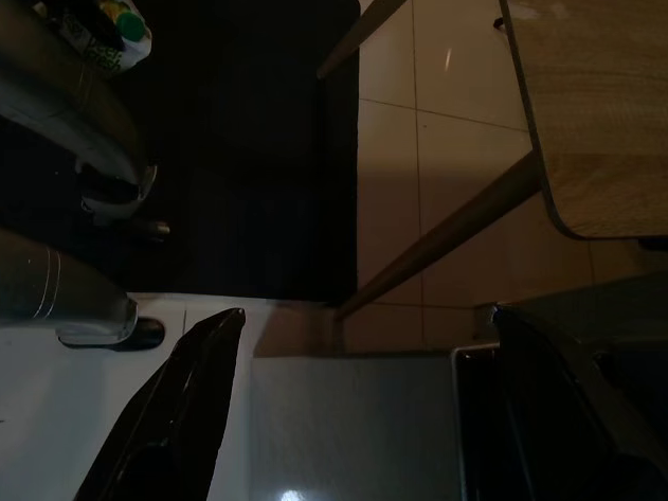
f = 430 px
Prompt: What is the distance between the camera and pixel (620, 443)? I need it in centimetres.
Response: About 6.7 centimetres from the camera.

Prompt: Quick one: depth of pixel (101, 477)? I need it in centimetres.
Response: The depth is 6.3 centimetres.

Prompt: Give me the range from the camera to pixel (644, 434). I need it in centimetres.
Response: The camera is 6.8 centimetres from pixel (644, 434).

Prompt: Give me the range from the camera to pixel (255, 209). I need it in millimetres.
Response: 886 millimetres or so.

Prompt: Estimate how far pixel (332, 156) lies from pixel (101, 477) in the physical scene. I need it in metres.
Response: approx 0.933 metres

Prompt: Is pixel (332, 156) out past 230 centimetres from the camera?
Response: No

